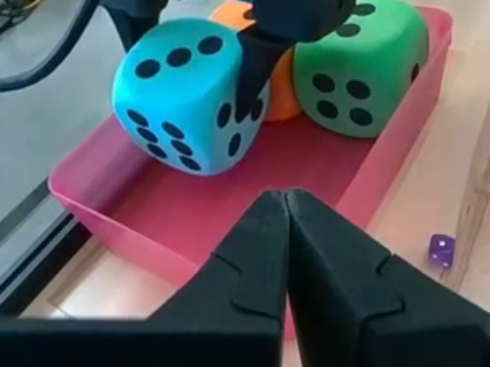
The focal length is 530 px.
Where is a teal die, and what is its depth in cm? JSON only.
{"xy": [173, 96], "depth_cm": 31.2}
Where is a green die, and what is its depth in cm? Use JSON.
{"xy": [356, 68], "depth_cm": 34.9}
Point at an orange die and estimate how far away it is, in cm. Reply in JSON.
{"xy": [288, 105], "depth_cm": 40.2}
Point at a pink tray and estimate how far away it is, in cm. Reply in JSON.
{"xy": [159, 214], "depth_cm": 38.4}
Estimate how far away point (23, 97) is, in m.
2.252
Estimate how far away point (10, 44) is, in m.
2.656
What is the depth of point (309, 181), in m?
0.373
